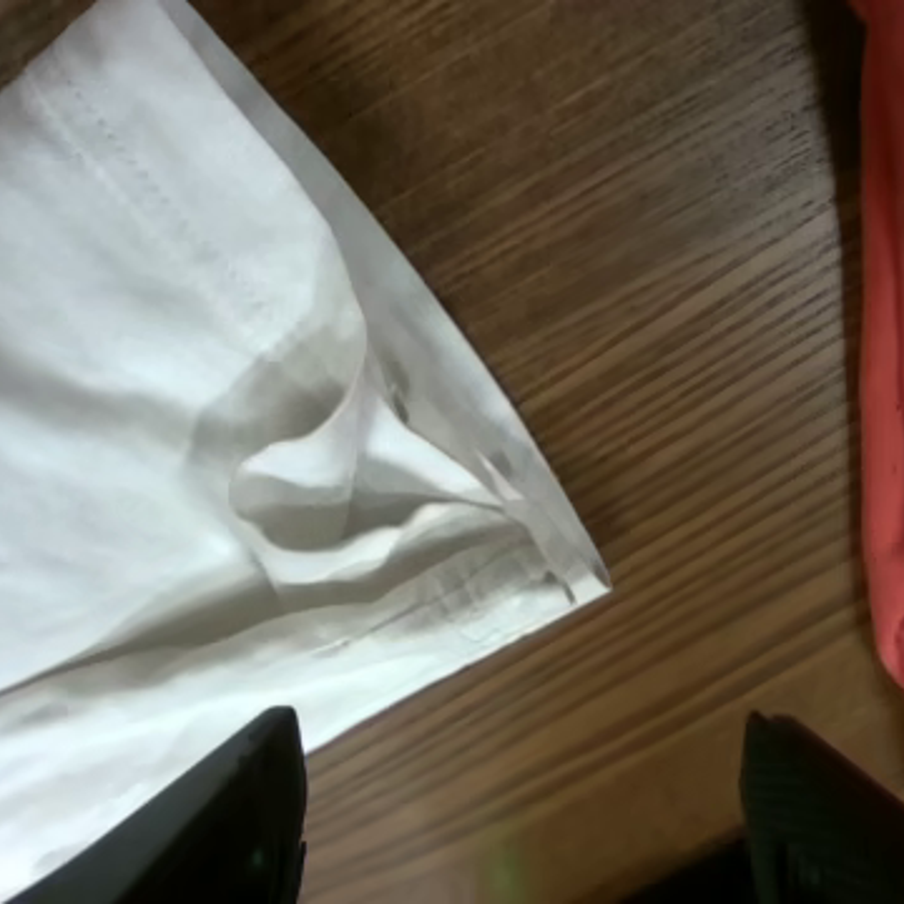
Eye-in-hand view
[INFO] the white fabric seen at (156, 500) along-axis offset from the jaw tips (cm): 8.6
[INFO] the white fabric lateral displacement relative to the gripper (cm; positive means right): -8.6
